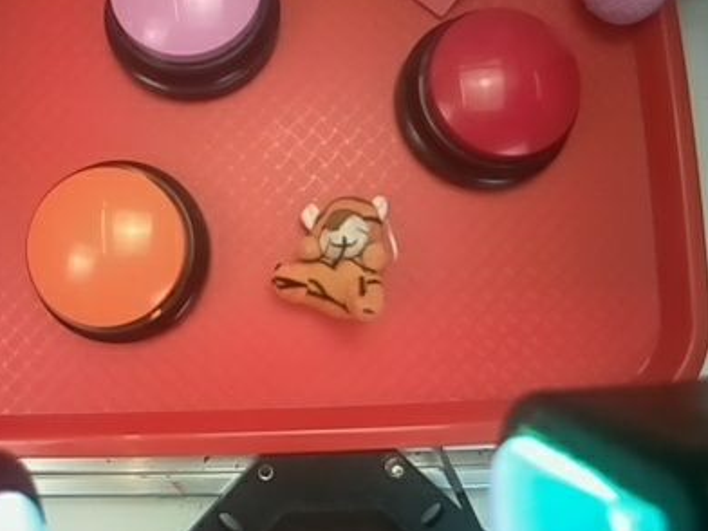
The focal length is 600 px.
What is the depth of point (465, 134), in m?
0.27
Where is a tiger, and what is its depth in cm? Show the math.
Position in the image: (344, 253)
Endpoints: (324, 310), (348, 197)
Size in pixels = √((348 − 324)² + (310 − 197)²) = 116 px
Actual size ≈ 5.3 cm
Depth = focal length × actual size ÷ size in pixels = 600 × 5.3 ÷ 116 = 27.4 cm
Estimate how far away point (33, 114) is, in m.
0.30
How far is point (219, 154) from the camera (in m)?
0.30
